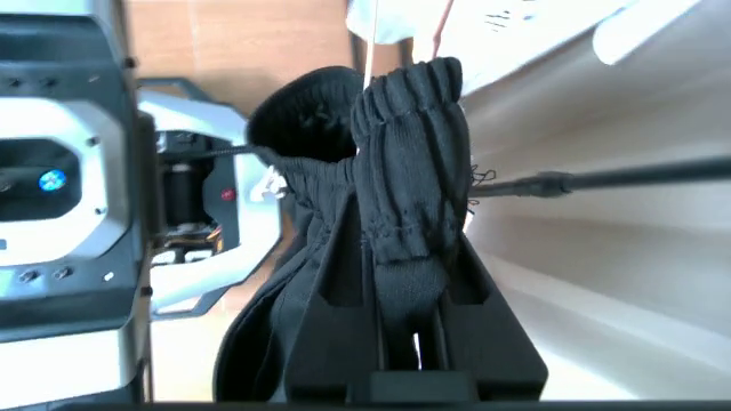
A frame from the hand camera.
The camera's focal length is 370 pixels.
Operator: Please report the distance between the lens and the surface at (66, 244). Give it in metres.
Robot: 0.330
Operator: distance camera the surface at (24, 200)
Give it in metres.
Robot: 0.336
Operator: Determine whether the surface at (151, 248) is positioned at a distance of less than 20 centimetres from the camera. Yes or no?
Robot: no
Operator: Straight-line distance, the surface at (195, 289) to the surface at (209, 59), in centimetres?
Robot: 74.2
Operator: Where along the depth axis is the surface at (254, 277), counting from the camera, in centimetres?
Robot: 121.6
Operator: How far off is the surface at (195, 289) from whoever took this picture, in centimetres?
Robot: 93.5
